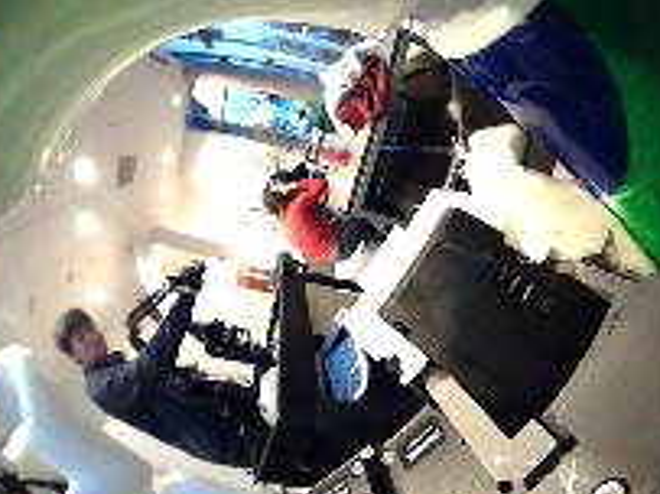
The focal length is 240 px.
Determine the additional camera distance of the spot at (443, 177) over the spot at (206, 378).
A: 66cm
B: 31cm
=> A
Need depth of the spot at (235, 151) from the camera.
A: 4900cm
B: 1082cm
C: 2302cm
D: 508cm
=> D
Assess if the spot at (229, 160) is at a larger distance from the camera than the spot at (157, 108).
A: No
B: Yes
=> B
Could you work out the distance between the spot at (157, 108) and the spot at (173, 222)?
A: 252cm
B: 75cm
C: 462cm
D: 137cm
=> A
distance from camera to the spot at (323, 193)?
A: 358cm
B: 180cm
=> B
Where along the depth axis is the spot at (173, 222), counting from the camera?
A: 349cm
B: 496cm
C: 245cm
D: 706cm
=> B
